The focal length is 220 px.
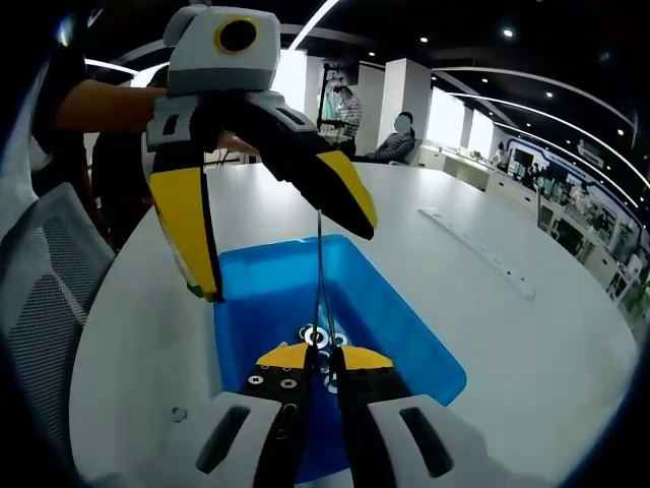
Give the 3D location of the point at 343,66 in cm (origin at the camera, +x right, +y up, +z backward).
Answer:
(14.4, 155.7, -134.3)

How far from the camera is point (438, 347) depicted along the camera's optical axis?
10.6 centimetres

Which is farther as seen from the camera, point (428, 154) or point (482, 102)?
point (482, 102)

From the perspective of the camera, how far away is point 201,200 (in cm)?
7.0

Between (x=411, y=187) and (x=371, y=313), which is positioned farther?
(x=411, y=187)

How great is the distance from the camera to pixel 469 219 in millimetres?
434

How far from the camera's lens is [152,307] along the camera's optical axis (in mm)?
159

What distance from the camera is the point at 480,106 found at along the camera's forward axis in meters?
3.71

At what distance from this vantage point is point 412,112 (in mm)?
3387

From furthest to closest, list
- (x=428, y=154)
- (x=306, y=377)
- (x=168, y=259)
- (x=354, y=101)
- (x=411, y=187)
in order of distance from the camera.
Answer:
(x=428, y=154) > (x=354, y=101) > (x=411, y=187) > (x=168, y=259) > (x=306, y=377)

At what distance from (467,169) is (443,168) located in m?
0.44

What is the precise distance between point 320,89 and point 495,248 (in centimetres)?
190.7

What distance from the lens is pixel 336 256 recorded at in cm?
20.4

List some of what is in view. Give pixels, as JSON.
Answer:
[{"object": "tweezers", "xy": [320, 286]}]

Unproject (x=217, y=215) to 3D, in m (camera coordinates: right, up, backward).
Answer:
(-0.188, 0.058, -0.333)

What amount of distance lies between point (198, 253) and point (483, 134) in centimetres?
665.3

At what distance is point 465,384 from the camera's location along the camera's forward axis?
0.08m

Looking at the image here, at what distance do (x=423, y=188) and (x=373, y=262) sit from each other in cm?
45.3
